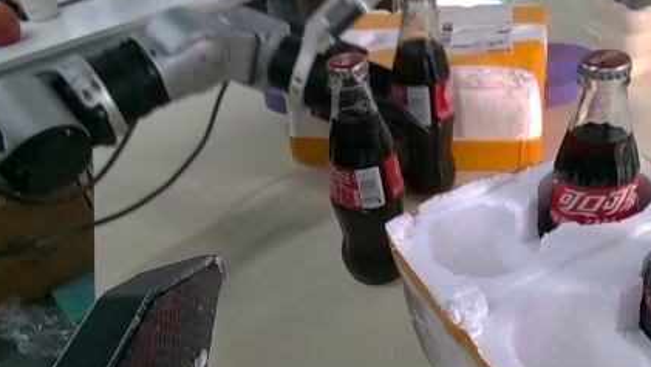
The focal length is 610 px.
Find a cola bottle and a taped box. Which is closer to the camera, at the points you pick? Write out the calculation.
Cola bottle: pixel (365, 174), depth ≈ 41.4 cm
Taped box: pixel (524, 316), depth ≈ 31.0 cm
Depths: 31.0 < 41.4
Closer: taped box
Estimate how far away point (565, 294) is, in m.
0.315
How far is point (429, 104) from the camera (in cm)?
47.8
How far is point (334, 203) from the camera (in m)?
0.437
